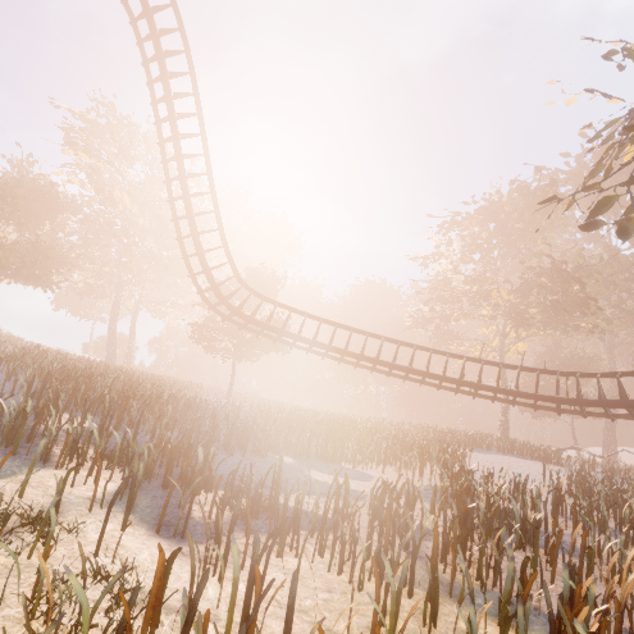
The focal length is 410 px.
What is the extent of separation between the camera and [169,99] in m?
18.0

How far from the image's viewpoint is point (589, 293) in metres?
33.8

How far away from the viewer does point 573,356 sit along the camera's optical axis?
48.9 meters

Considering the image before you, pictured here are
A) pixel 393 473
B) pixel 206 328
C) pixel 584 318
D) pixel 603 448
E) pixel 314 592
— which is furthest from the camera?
pixel 603 448

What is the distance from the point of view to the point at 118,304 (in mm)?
39420

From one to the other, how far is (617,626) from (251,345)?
27927 millimetres

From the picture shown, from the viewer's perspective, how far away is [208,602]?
5.21m

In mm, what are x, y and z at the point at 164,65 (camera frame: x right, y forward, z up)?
(-6817, 17880, 11202)

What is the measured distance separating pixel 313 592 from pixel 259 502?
2668 mm

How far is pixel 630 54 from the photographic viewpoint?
34.4 feet

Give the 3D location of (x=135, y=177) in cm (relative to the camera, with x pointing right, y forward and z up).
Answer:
(-2208, 4869, 1693)

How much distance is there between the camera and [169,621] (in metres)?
4.70

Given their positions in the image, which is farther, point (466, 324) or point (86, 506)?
point (466, 324)

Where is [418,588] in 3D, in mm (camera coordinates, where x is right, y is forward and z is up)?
(1631, 6790, -4405)

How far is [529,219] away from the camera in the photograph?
129 feet

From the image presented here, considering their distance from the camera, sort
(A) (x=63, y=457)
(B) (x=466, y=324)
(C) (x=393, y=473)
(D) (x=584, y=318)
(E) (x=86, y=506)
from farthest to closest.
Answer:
(B) (x=466, y=324)
(D) (x=584, y=318)
(C) (x=393, y=473)
(A) (x=63, y=457)
(E) (x=86, y=506)

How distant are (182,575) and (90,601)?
125 centimetres

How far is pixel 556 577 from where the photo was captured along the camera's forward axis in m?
8.47

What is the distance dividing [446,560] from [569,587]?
7.07 ft

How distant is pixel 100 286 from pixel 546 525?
46.5 m

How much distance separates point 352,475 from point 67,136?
42281 millimetres

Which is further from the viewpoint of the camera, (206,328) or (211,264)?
(211,264)

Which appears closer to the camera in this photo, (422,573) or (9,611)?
(9,611)
